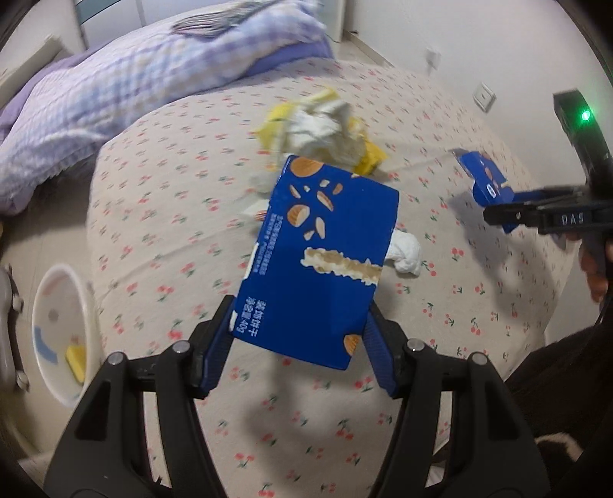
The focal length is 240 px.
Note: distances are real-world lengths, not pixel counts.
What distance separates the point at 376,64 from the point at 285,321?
1844mm

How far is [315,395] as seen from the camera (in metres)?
0.15

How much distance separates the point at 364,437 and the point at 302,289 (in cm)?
14.5

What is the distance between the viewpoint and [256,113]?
301 mm

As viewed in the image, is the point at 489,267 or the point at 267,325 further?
the point at 489,267

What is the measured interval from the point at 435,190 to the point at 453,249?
8.0cm

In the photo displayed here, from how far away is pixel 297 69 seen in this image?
366 millimetres

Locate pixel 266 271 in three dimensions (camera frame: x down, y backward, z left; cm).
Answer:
(1.2, -9.8, 1.3)

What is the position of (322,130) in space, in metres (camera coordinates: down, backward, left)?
(-0.081, -0.158, -0.018)

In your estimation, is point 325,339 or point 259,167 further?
point 259,167

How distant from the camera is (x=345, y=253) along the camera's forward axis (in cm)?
10.0

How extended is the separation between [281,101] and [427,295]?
0.33 meters

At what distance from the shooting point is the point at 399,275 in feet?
0.65

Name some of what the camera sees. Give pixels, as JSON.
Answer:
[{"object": "bin", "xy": [57, 333]}]

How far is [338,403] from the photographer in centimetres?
14.7

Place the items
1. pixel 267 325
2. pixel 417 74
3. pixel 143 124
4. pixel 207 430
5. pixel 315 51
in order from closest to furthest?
pixel 267 325, pixel 207 430, pixel 143 124, pixel 315 51, pixel 417 74

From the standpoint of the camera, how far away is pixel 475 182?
0.17m

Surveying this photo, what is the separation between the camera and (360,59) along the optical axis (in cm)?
131.5
